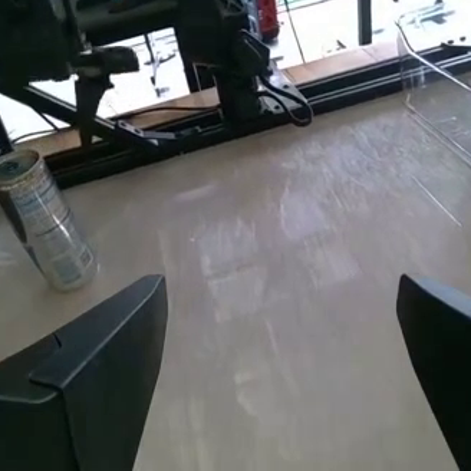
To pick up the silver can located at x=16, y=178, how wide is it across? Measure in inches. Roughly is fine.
2

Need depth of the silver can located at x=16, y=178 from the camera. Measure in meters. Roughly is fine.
0.38

